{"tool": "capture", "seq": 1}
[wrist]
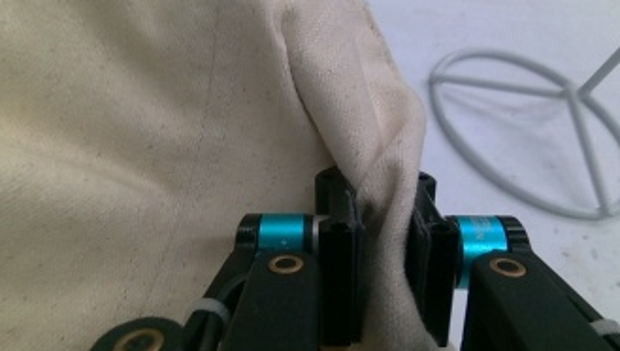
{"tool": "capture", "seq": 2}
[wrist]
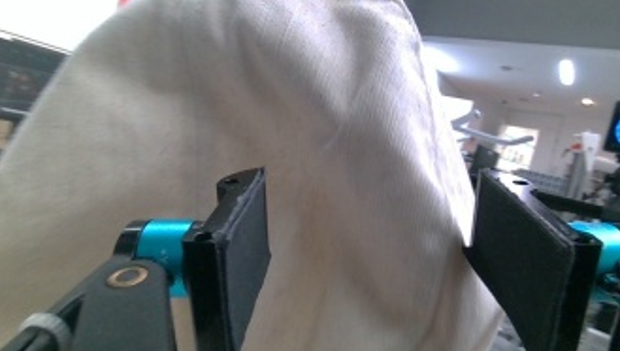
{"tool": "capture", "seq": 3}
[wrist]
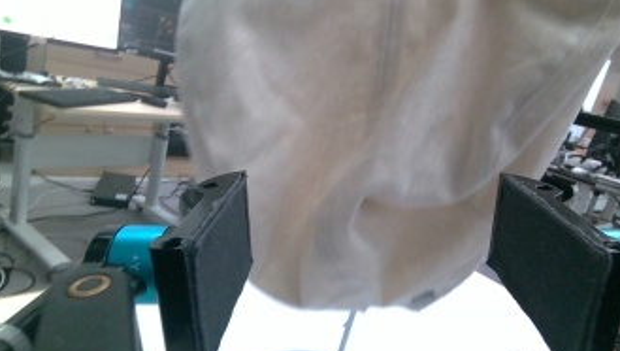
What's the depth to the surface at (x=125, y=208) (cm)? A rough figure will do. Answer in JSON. {"value_cm": 234}
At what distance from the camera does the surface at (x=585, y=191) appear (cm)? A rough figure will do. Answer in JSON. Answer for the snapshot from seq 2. {"value_cm": 195}
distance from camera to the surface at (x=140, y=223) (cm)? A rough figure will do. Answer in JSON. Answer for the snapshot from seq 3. {"value_cm": 222}
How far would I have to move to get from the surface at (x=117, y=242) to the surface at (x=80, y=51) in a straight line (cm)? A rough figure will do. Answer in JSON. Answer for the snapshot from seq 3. {"value_cm": 274}
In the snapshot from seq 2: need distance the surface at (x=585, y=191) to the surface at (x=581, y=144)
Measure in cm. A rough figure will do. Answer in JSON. {"value_cm": 24}
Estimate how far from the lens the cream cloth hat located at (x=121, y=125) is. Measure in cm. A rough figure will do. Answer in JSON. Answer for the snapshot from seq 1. {"value_cm": 15}
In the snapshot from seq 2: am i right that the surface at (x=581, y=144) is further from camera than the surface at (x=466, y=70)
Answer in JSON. {"value": false}
